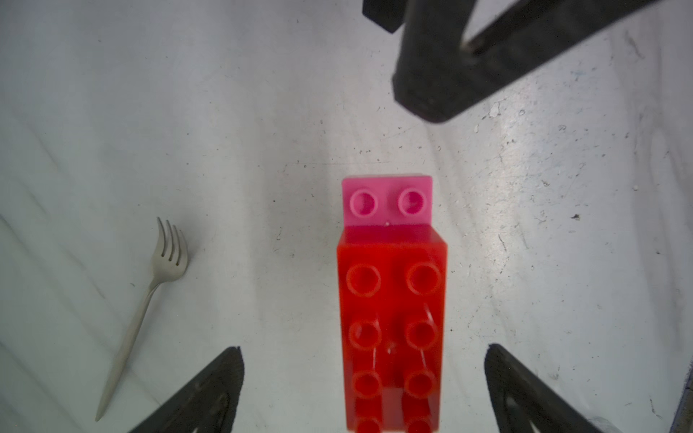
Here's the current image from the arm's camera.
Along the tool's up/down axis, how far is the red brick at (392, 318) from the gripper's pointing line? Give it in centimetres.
I'd say 3 centimetres up.
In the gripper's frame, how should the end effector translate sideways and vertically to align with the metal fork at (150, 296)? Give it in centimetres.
The gripper should go 16 centimetres to the left and 5 centimetres down.
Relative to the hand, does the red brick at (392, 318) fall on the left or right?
That's right.
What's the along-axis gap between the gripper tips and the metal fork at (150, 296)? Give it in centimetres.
About 8 centimetres.
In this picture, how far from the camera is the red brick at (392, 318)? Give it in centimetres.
It's roughly 7 centimetres from the lens.
